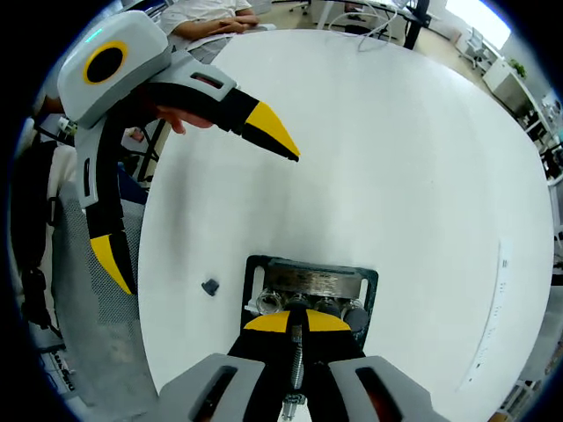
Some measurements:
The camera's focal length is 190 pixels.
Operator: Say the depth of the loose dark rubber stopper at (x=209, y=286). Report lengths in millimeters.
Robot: Maybe 181 millimeters.
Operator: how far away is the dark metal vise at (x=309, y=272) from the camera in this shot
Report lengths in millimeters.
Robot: Maybe 143 millimeters.
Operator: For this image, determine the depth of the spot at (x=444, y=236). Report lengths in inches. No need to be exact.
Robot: It's about 7 inches away.
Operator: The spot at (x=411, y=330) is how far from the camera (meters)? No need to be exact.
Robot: It's about 0.16 meters away.
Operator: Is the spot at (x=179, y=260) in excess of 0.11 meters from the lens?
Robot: yes
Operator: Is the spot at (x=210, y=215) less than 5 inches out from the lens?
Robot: no
